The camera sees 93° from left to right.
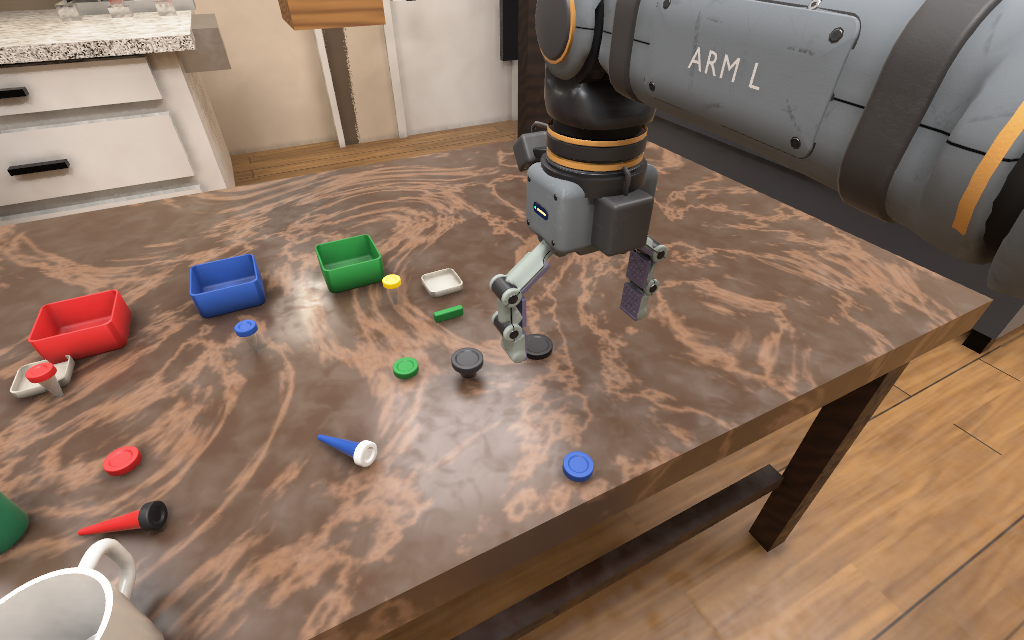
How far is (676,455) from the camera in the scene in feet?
1.736

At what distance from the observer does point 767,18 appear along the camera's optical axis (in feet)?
0.533

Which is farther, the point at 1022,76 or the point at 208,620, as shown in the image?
the point at 208,620

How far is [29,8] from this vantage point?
2565 millimetres

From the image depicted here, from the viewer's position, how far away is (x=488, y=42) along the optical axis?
358.8 centimetres

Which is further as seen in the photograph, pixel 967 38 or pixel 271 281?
pixel 271 281

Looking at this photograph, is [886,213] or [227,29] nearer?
[886,213]

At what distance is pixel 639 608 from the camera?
1.109 metres

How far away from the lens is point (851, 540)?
4.048 ft

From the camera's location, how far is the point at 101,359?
647 millimetres

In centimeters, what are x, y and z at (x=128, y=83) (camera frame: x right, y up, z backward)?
(-149.0, 91.9, -189.1)

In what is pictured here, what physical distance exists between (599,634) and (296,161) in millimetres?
3266

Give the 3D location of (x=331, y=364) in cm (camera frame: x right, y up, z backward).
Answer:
(-23.7, -5.9, -64.0)

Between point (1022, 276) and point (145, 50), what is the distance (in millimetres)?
2479

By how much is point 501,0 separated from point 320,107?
4.876ft

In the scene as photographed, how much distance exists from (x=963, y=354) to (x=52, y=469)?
8.148 ft

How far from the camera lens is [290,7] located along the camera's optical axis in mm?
1892

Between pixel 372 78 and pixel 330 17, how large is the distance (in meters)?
1.478

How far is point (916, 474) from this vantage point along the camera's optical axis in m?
1.385

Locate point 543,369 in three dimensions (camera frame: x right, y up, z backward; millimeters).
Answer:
(41, -64, -633)

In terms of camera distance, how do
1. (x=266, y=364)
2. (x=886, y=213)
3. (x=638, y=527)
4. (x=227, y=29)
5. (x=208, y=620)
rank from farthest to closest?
(x=227, y=29) > (x=638, y=527) > (x=266, y=364) > (x=208, y=620) > (x=886, y=213)

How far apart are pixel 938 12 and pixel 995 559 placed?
166.3 centimetres

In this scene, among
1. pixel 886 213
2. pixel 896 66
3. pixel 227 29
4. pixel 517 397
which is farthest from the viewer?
pixel 227 29
